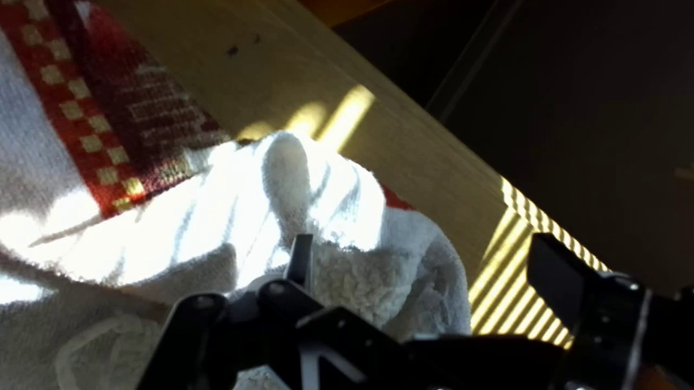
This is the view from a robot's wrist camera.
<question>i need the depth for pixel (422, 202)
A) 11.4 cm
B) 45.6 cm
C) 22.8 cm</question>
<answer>C</answer>
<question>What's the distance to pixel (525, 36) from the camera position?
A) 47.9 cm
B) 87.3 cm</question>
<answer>B</answer>
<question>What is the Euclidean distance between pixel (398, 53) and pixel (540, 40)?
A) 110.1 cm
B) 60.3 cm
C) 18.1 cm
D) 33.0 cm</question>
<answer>D</answer>
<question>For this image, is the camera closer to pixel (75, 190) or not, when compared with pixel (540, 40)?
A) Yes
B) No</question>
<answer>A</answer>
